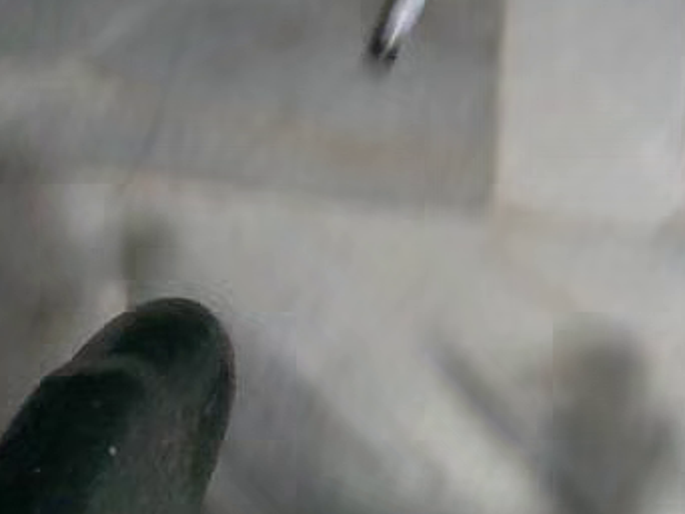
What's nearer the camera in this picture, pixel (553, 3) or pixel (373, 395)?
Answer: Pixel (373, 395).
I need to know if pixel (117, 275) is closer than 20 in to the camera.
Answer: No.
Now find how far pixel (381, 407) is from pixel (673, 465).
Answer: 10.4 in.
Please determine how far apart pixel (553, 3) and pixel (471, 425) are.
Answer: 17.6 in.
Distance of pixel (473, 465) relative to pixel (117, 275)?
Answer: 13.1 in.
